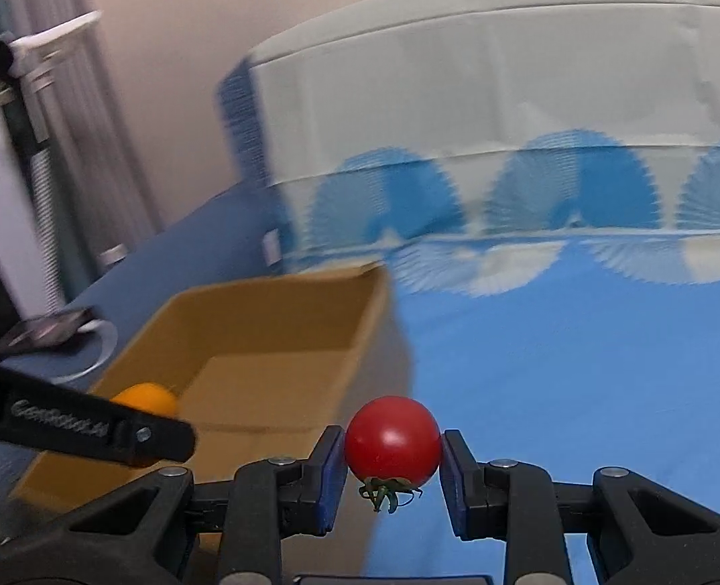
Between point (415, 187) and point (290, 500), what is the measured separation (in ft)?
2.348

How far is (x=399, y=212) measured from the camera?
0.795m

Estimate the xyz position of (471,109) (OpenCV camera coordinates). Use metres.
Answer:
(0.162, -0.275, 0.703)

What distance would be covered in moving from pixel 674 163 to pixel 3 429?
0.786 meters

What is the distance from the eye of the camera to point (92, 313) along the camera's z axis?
52.7 centimetres

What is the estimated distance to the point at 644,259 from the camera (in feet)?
2.004

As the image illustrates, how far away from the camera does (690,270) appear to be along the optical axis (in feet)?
1.825

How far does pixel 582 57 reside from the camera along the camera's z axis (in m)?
0.618

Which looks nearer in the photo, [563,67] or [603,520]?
[603,520]

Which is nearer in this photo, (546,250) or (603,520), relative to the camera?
(603,520)

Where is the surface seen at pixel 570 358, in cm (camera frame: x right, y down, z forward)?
(22.5, 6.9, 50.0)

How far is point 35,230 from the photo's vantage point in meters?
1.101

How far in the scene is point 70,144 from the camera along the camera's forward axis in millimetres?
867

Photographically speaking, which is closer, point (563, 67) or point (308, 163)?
point (563, 67)

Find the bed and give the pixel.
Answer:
[667, 377]

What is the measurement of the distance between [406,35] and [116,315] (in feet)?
1.884

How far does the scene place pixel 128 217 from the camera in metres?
1.127

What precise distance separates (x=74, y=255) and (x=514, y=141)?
0.899 meters
